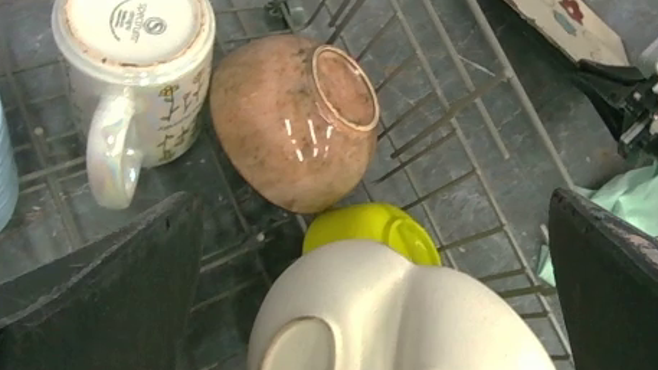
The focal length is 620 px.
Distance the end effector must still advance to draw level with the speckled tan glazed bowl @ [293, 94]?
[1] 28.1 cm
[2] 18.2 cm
[2]
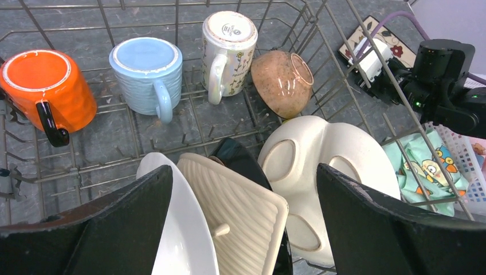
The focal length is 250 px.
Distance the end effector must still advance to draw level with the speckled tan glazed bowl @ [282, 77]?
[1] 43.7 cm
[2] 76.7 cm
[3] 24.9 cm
[3]
